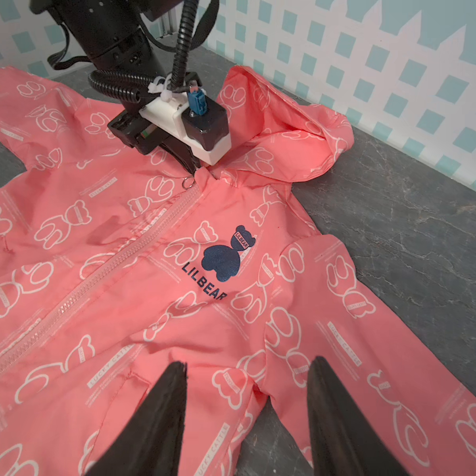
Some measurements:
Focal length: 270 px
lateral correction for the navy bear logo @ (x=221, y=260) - Left
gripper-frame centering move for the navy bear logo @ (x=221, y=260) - Left by 28 millimetres, then down by 80 millimetres
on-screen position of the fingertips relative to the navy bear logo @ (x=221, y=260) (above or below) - Below
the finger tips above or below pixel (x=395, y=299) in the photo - Below
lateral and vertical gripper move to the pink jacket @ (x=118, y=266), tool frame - Left by 143 millimetres, then down by 79 millimetres
